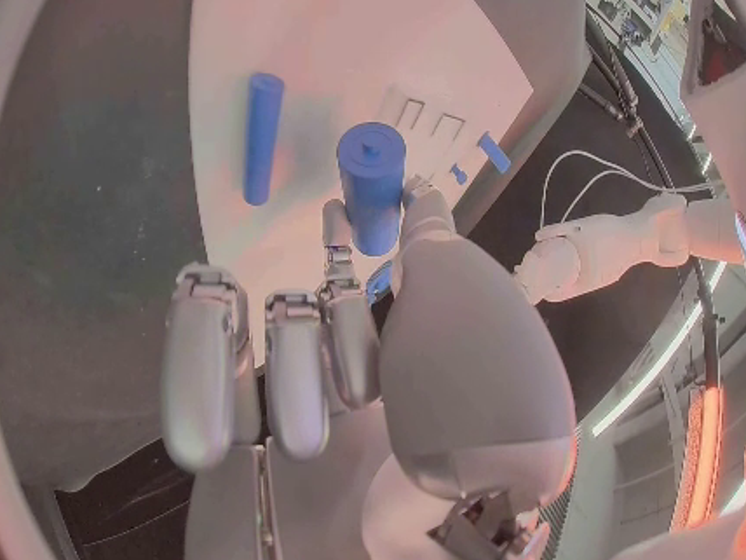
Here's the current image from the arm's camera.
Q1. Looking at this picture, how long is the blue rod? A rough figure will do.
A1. 5cm.

